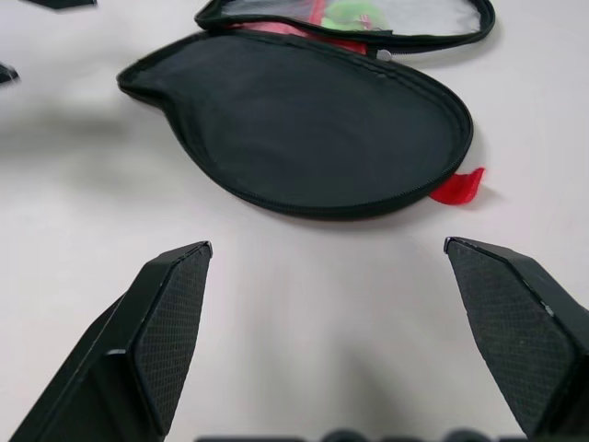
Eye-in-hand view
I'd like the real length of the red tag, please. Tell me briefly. close to 28 millimeters
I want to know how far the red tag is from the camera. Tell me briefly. About 207 millimeters.
